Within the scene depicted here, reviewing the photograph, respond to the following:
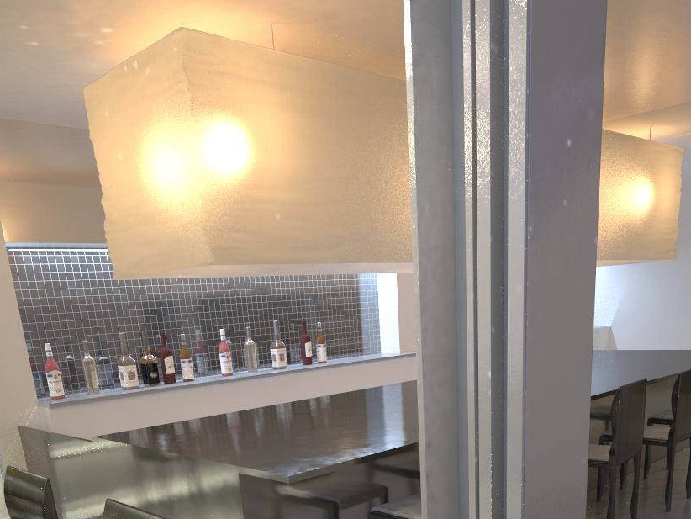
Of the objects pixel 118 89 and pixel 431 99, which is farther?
pixel 118 89

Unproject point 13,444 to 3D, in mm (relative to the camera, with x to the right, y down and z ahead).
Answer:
(-1052, 551, 2153)

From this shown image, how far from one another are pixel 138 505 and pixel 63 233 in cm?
106

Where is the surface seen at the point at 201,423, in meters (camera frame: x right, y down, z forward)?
(-0.40, 0.42, 1.88)

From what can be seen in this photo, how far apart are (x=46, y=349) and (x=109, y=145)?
84 cm

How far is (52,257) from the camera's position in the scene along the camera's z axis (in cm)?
247

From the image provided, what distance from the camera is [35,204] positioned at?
2.34m

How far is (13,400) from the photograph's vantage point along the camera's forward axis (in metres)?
2.18

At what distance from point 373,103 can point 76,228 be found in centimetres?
108

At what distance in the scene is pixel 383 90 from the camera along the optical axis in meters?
1.93

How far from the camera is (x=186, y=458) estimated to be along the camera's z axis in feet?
4.70

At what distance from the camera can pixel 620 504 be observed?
6.76ft

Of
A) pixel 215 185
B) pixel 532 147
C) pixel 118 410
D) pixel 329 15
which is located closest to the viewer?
pixel 532 147

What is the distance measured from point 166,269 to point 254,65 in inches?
17.5

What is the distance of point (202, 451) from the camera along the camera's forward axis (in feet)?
4.83

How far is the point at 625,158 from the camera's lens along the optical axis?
2789mm

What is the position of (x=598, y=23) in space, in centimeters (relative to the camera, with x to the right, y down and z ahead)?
(27, -23, 88)

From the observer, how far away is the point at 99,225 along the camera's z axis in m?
2.47

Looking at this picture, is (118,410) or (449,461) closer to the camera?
(449,461)

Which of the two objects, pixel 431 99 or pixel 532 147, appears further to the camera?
pixel 431 99

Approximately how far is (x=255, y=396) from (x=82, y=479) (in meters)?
0.93

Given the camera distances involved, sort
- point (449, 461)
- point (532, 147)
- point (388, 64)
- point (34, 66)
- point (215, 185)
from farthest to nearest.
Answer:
point (388, 64), point (34, 66), point (215, 185), point (449, 461), point (532, 147)

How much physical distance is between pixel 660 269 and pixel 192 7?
11.8 feet
